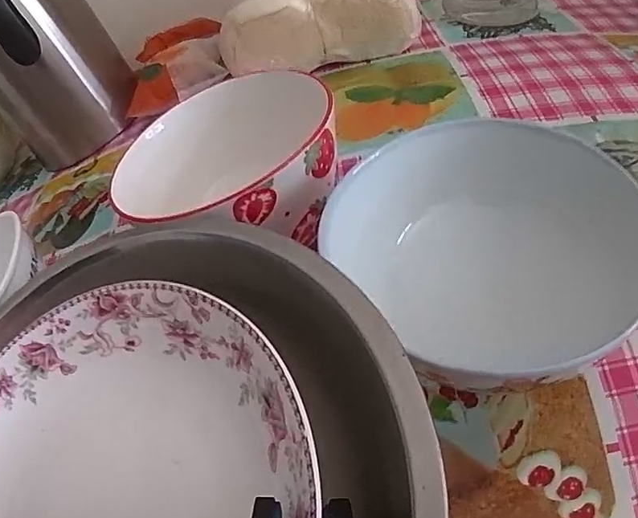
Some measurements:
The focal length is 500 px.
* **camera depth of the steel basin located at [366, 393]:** 11.9 centimeters
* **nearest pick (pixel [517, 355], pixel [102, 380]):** pixel [517, 355]
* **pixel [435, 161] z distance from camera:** 19.0 centimeters
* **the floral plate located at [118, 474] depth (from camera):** 15.6 centimeters
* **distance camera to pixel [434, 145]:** 19.0 centimeters
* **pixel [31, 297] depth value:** 19.2 centimeters
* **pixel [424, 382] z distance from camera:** 17.8 centimeters
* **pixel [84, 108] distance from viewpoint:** 39.4 centimeters
